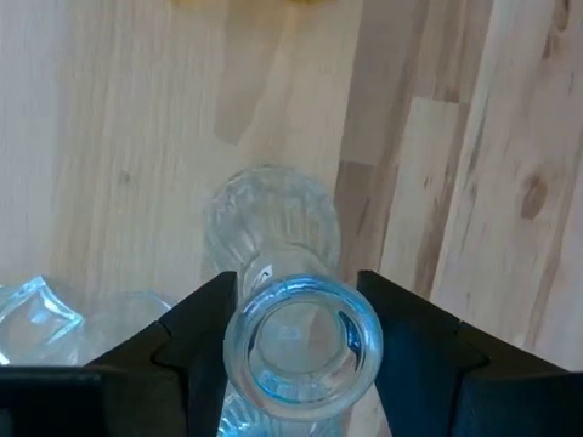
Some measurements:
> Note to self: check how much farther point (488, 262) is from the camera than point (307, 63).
92 millimeters
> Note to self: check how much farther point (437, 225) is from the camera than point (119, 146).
87 millimeters
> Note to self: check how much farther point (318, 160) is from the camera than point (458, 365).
163 millimeters
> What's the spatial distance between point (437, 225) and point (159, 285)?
199 millimeters
